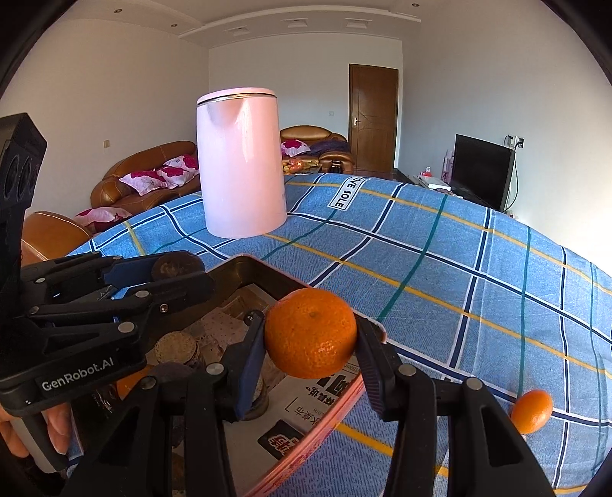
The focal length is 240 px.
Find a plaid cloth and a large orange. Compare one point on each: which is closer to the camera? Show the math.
Plaid cloth: at (468, 290), depth ~ 22.7 cm
Large orange: at (311, 327), depth ~ 10.0 cm
Comparison: 10.0 < 22.7
Answer: large orange
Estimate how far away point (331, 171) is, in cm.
302.8
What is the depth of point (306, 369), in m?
0.10
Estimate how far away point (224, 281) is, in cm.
20.9
